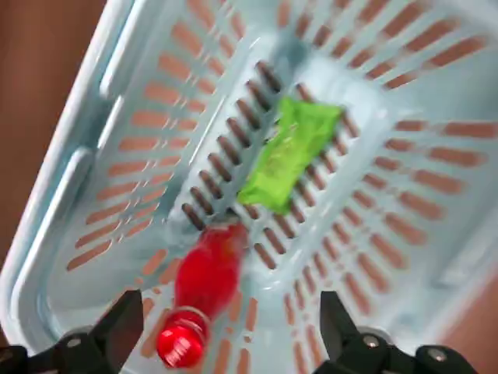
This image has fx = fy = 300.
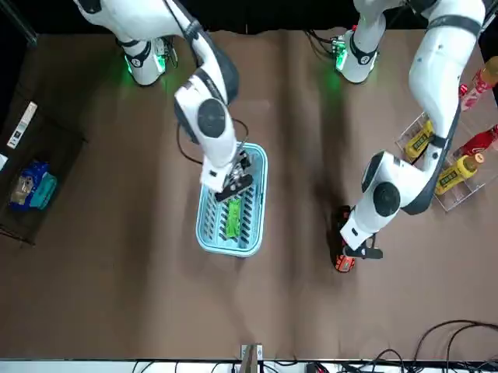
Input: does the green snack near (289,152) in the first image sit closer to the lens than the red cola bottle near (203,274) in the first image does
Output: No
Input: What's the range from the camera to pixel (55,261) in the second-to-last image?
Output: 19.0 cm
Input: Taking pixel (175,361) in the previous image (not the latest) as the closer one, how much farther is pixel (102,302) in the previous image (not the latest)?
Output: 7.4 cm
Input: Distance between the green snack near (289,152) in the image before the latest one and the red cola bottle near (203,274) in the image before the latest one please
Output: 14.3 cm
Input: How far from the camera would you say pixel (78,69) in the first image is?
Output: 33.0 cm
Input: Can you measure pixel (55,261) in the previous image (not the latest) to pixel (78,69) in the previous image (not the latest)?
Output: 23.5 cm
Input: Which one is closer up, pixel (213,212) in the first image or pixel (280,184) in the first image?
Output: Pixel (280,184) in the first image
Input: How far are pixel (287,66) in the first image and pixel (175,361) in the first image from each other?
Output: 27.4 cm
